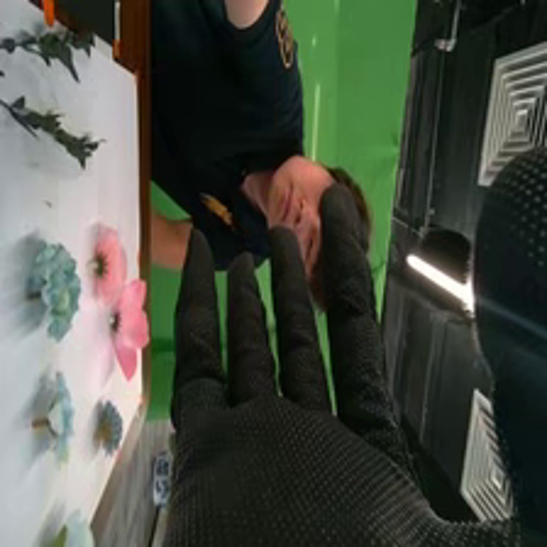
Does the surface at column 365, row 186 appear deeper in the image than the surface at column 79, row 355? (Y/N)

Y.

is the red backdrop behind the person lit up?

the backdrop is green, not red

Estimate depth: the surface at column 399, row 67.

Approximately 145.2 cm.

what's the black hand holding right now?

nothing, it's empty

Of the surface at column 137, row 323 and the surface at column 76, row 521, which is a longer way from the camera?

The surface at column 137, row 323.

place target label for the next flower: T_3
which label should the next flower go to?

T_3

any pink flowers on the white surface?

Yes, there are pink flowers on it.

Now determine: the pink flowers seen at column 128, row 328 or the surface at column 511, row 111, which is farther from the camera?

The surface at column 511, row 111.

